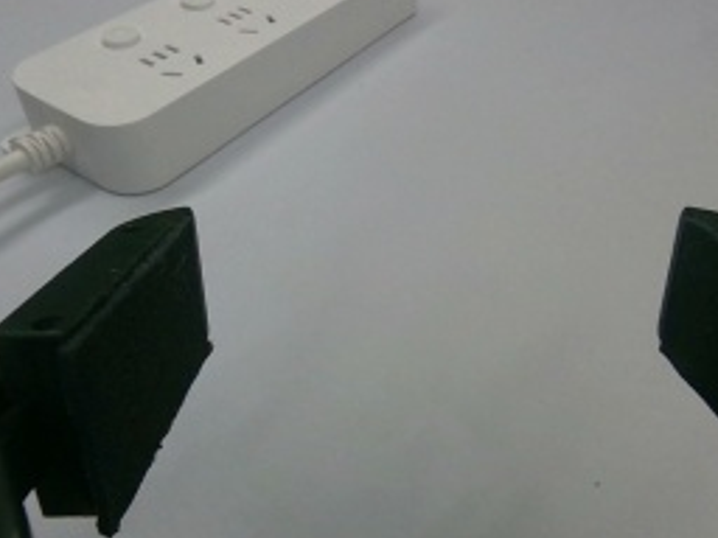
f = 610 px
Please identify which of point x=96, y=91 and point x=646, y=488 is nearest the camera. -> point x=646, y=488
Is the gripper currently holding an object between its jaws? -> No, there is nothing held between the jaws.
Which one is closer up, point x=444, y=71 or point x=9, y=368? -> point x=9, y=368
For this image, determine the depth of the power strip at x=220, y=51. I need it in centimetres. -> approximately 24.7 centimetres
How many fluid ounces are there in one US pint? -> There are 16 US fluid ounces in one US pint.
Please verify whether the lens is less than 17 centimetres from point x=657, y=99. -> nope
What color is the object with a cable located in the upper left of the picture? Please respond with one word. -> White
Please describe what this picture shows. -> The picture shows a pale, mostly empty surface with an electrical extension unit lying on it, viewed between the two dark jaws of a gripper.
